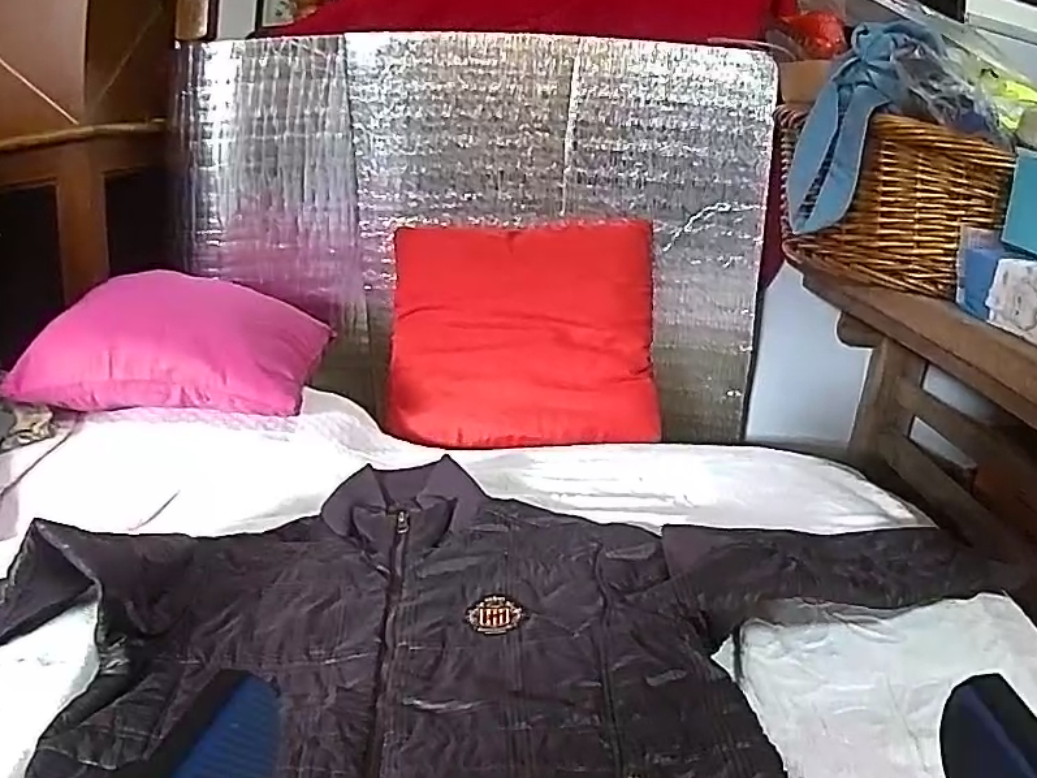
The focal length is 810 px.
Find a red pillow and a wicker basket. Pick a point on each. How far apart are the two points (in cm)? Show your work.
Red pillow: at (518, 329), depth ≈ 118.6 cm
Wicker basket: at (929, 182), depth ≈ 87.6 cm
Gap in the image plane ≈ 53.6 cm
Depth gap = 118.6 − 87.6 = 31.0 cm
Distance = √(gap in the image plane² + depth gap²) = √(53.6² + 31.0²) = 61.9 cm
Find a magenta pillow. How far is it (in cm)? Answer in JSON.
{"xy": [148, 341], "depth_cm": 83.1}
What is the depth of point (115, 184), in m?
1.066
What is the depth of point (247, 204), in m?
1.222
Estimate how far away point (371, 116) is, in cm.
119.3
